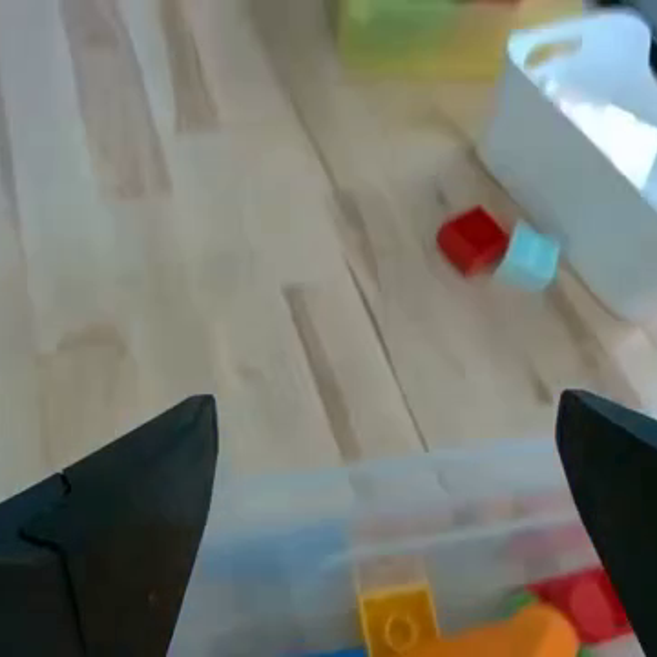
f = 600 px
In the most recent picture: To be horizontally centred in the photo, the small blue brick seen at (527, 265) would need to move left.
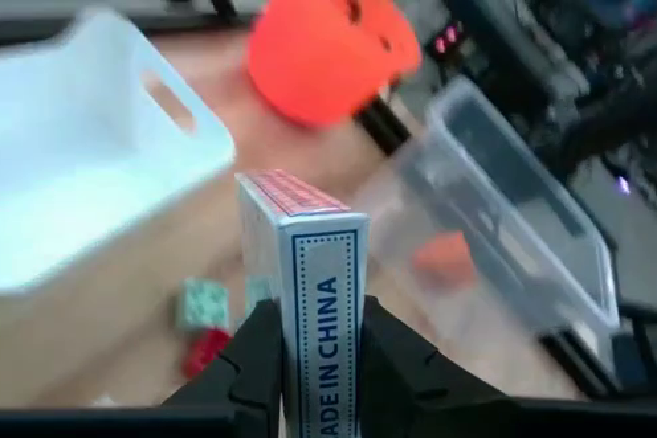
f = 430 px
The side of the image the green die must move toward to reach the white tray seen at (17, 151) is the left.
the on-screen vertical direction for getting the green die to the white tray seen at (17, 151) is up
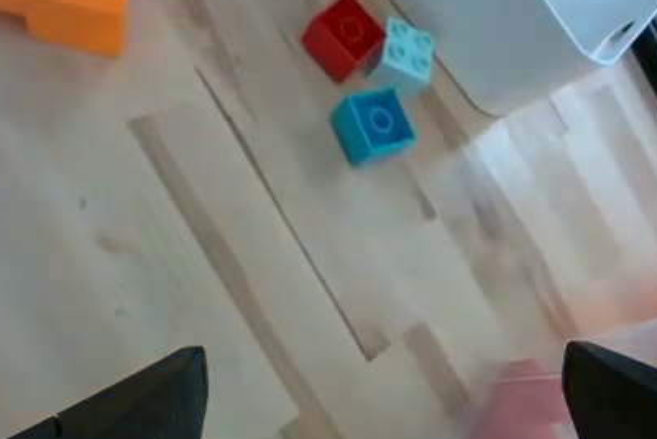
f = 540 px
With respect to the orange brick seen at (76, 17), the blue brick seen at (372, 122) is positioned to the right in the frame.
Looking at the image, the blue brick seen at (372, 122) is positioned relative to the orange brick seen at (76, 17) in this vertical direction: down.
